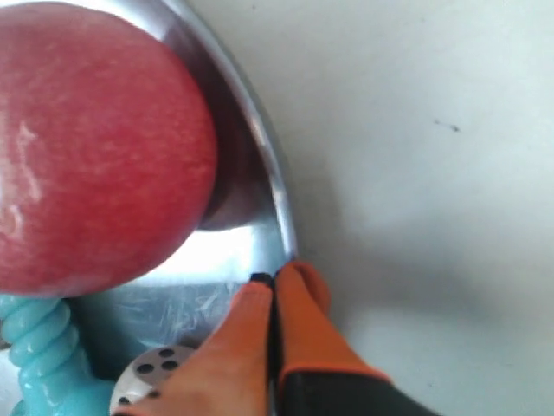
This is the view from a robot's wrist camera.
**Question:** depth from camera for the red fruit @ x=95, y=146
Roughly is fine.
**Answer:** 9cm.

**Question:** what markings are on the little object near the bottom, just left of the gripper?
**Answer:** it has dark round dots on a pale face, like a die.

**Question:** What's the distance from my viewpoint to pixel x=128, y=69? Roughly is fine.
**Answer:** 10cm.

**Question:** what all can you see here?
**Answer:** there's a red apple-like fruit, a twisted turquoise thing and a dotted die in a shiny metal dish, plus the orange and black gripper tips.

**Question:** What's the distance from my viewpoint to pixel x=449, y=114? Roughly is fine.
**Answer:** 12cm.

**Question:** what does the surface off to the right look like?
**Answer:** it's a plain, pale off-white surface with a small dark mark on it.

